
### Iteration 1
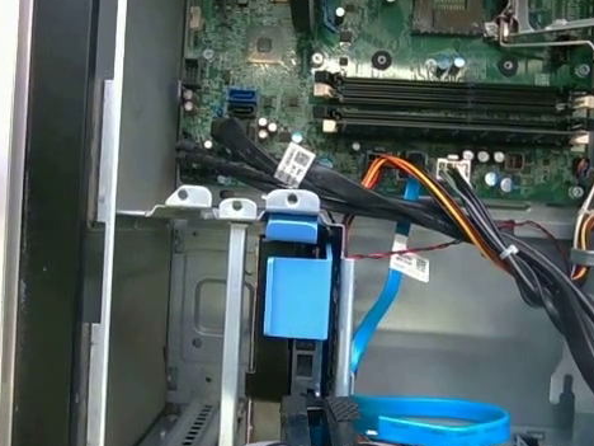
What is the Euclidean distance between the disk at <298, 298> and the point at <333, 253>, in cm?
Approximately 2.2 cm.

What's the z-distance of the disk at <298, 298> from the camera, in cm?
Approximately 16.3 cm.

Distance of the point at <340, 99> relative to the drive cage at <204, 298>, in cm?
Approximately 14.8 cm.

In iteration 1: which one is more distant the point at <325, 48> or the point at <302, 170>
The point at <325, 48>.

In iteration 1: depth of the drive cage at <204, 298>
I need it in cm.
Approximately 32.0 cm.


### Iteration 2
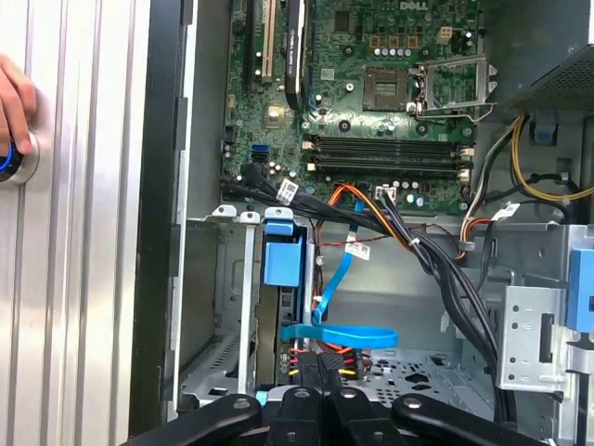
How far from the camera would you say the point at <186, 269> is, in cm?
Approximately 29.3 cm.

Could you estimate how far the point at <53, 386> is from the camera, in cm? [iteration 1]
Approximately 15.0 cm.

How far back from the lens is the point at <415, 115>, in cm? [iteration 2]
Approximately 35.8 cm.

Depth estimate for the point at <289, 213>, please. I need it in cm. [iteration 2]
Approximately 22.4 cm.

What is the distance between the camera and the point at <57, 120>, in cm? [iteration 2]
Approximately 40.6 cm.

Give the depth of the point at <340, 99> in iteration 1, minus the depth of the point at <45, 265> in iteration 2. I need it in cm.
-11.2 cm.

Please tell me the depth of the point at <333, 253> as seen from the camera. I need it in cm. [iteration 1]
Approximately 17.6 cm.

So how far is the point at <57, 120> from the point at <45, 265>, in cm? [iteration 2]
Approximately 16.2 cm.

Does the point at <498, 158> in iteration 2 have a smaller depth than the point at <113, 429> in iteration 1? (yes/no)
No.

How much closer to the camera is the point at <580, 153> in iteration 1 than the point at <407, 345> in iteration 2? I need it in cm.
7.6 cm.

